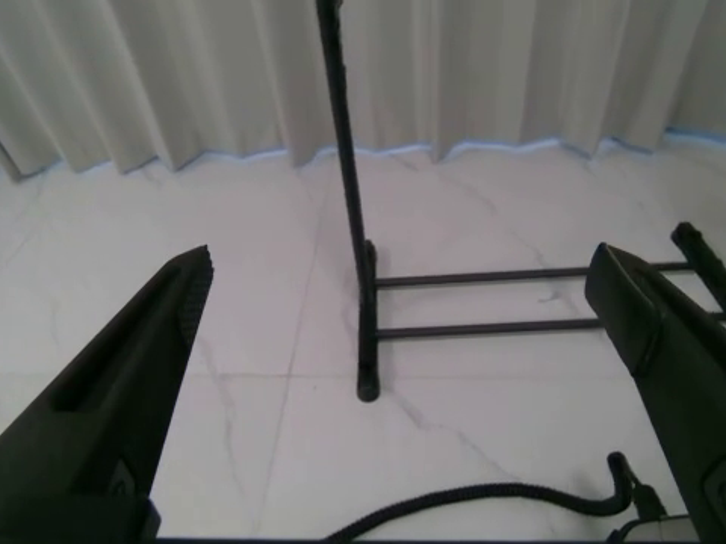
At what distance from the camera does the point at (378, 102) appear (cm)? About 137.5 cm.
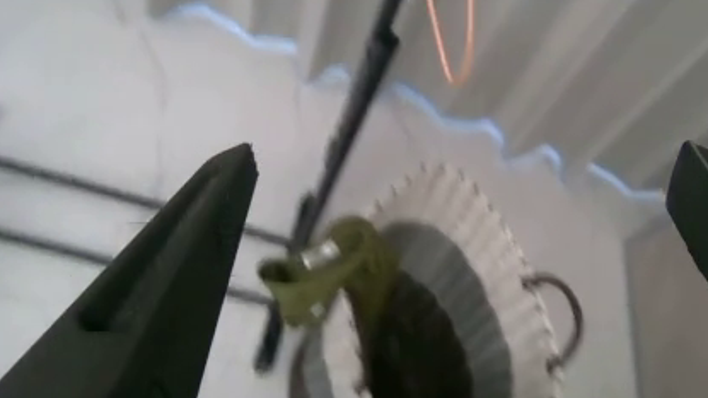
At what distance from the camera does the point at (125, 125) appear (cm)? About 129.6 cm.
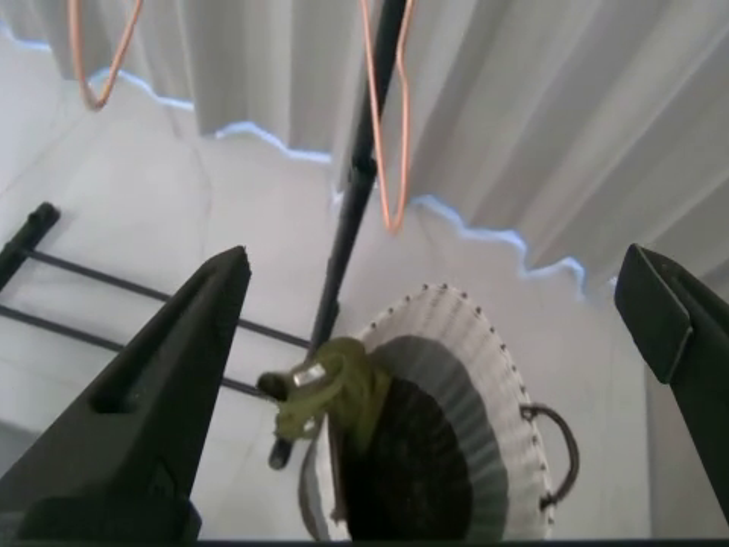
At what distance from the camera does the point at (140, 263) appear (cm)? About 120.7 cm.
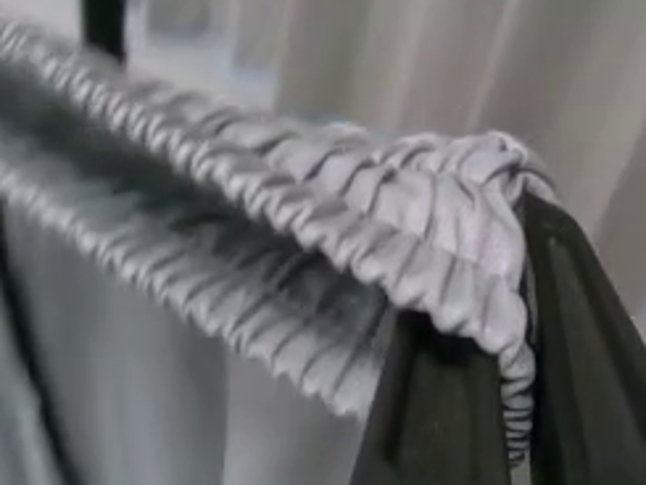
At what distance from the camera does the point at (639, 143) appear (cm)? About 121.6 cm.
